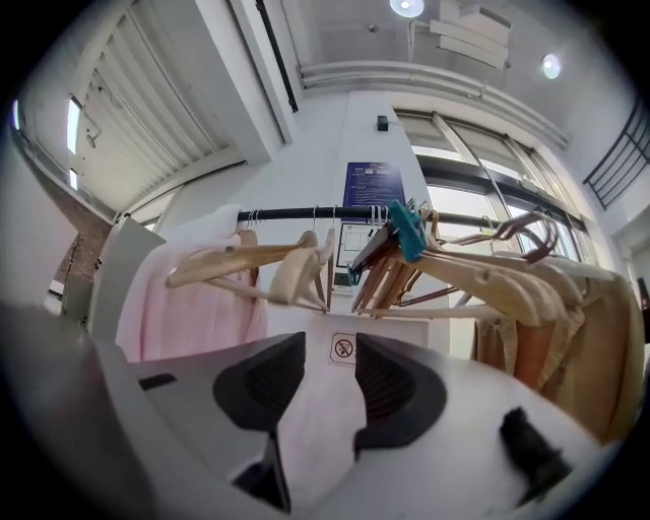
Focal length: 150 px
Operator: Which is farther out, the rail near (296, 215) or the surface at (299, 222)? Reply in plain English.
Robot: The more distant is the surface at (299, 222).
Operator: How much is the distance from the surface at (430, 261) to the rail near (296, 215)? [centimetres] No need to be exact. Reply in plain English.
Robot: ~28 cm
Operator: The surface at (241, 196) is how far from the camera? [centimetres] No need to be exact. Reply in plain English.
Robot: Estimated at 97 cm.
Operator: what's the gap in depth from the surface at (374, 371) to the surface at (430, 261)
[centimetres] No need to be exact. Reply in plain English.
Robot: I'd say 6 cm.
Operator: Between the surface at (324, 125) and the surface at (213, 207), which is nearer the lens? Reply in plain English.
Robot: Looks like the surface at (213, 207).
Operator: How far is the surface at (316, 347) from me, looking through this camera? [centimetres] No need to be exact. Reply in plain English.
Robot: I'd estimate 52 cm.
